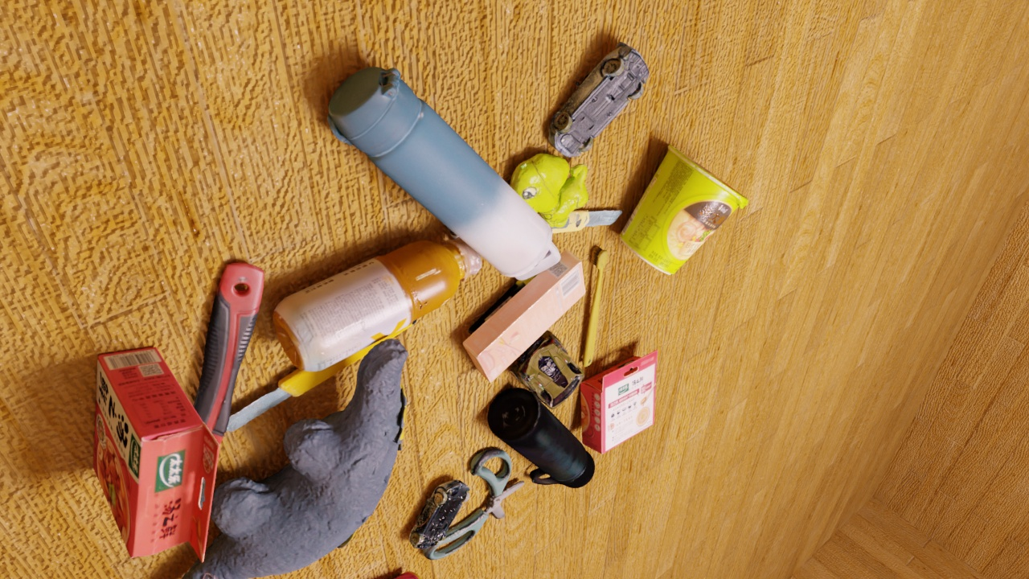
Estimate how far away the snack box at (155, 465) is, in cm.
54.0
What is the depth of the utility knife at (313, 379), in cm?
68.0
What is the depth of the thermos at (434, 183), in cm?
60.6
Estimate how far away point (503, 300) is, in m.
0.802
